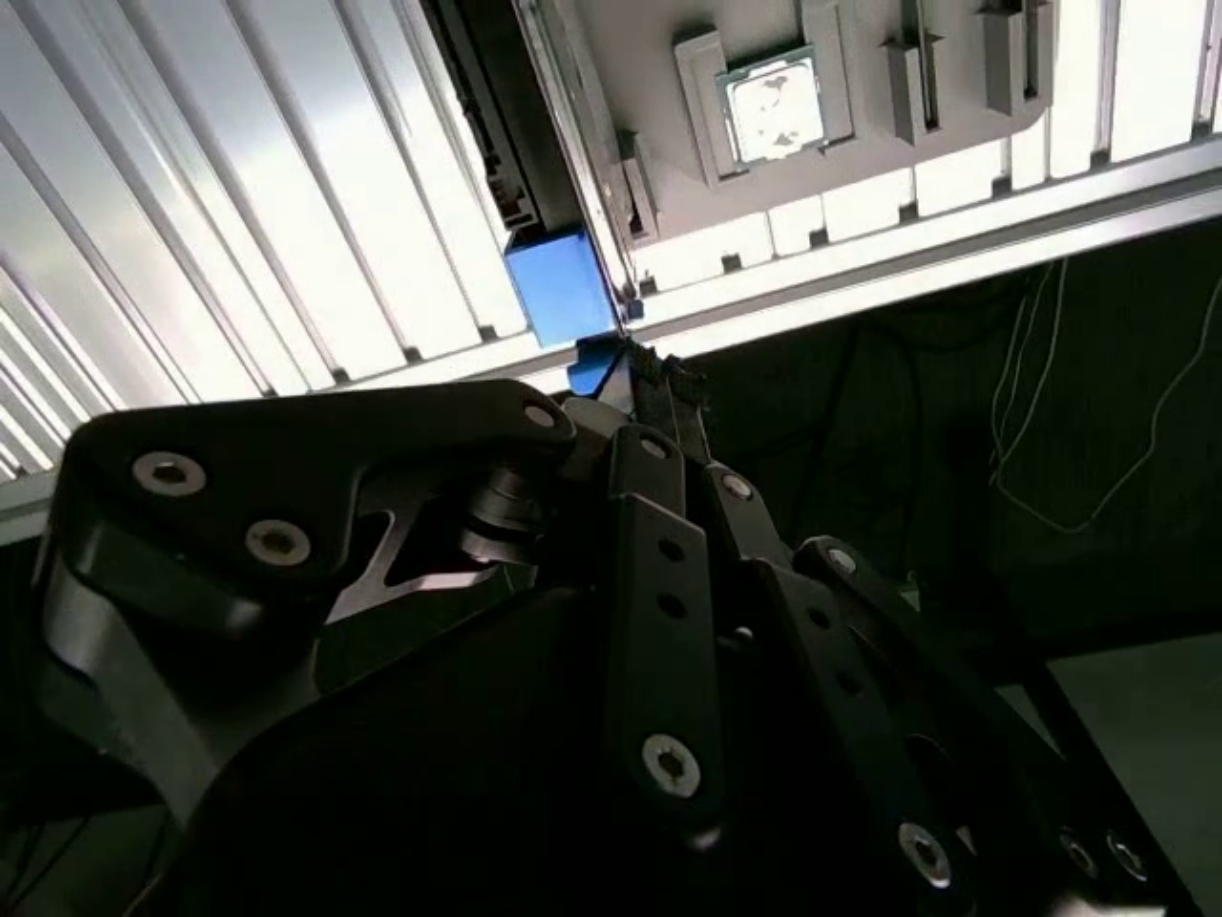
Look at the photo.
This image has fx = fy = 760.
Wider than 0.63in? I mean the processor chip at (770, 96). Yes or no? Yes.
